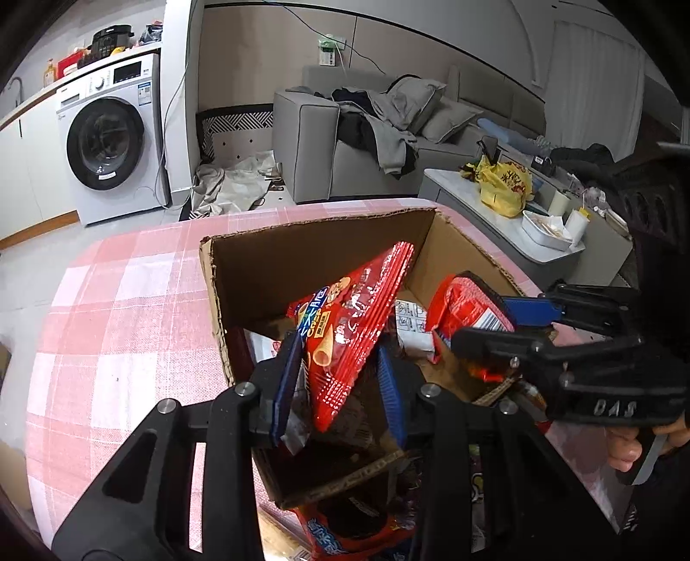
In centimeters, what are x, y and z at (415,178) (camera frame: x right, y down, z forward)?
(47.3, -57.4, 156.8)

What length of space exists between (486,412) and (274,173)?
1.95 m

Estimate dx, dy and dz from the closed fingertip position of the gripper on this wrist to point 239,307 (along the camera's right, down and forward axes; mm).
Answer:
(-91, -1, 103)

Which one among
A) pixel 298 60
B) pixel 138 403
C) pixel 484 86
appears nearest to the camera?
pixel 138 403

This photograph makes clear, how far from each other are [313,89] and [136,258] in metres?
2.02

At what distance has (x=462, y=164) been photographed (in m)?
1.78

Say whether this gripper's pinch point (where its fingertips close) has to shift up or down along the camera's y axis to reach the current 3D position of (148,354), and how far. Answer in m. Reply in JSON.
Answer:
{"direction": "down", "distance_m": 0.055}

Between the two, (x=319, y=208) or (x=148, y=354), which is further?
(x=319, y=208)

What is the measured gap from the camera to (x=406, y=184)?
1.57 metres

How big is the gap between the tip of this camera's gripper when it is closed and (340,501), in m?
0.13

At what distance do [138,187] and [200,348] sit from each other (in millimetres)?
1604

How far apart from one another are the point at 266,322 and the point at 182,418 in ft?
0.63

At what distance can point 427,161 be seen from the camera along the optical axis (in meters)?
1.64

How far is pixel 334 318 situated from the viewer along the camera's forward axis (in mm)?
122

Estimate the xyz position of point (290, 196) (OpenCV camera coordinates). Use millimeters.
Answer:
(-294, -439, 1545)

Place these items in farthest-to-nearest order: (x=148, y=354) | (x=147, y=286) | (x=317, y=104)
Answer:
(x=317, y=104), (x=147, y=286), (x=148, y=354)

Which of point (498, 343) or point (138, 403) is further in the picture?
point (138, 403)

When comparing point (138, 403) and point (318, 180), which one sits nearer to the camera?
point (138, 403)

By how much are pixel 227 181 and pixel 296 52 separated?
1235 mm

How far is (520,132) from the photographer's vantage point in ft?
9.59

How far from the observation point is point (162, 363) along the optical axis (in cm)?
21.8

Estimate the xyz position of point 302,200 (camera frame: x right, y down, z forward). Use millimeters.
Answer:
(-198, -380, 1423)

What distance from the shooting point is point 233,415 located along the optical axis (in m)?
0.06

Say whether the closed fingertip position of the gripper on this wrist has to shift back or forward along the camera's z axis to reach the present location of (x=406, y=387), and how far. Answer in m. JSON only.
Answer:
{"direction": "back", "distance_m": 0.047}

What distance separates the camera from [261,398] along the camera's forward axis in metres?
0.08

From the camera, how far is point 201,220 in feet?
1.37
